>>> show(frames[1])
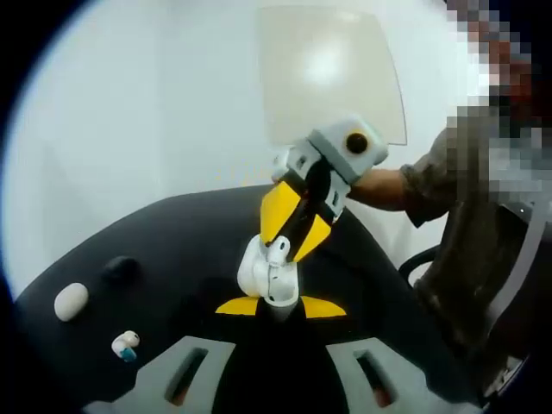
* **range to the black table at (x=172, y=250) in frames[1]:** 0.227 m.
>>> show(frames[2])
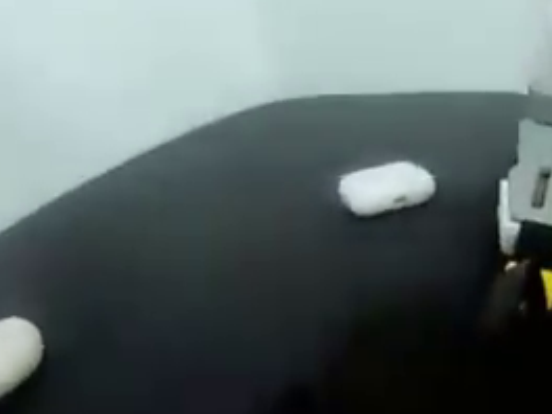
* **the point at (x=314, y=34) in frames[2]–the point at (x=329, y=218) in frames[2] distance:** 0.545 m.
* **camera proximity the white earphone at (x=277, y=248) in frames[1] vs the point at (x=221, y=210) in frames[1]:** The white earphone at (x=277, y=248) in frames[1].
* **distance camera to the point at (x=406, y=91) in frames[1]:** 0.530 m.
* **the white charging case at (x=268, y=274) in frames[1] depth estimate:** 0.103 m.
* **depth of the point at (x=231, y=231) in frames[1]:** 0.280 m.
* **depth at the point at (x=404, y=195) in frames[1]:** 0.293 m.
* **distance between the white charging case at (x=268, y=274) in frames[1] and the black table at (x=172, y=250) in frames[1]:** 0.195 m.
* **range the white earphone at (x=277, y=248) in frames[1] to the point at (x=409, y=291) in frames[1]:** 0.119 m.
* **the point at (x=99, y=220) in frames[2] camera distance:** 0.397 m.
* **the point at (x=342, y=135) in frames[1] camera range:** 0.166 m.
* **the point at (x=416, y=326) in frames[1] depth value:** 0.081 m.
